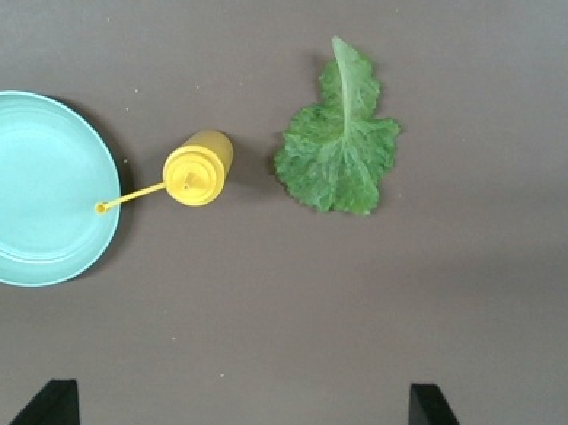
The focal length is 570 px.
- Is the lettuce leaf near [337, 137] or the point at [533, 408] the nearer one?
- The closer one is the lettuce leaf near [337, 137].
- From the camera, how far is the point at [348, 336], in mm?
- Maybe 614 millimeters.
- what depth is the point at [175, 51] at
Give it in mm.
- Approximately 544 millimeters.
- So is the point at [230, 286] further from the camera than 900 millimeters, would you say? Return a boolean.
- False
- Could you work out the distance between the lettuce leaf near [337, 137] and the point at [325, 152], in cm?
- That's roughly 1.8 centimeters.
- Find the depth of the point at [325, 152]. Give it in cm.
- 54.5 centimeters.
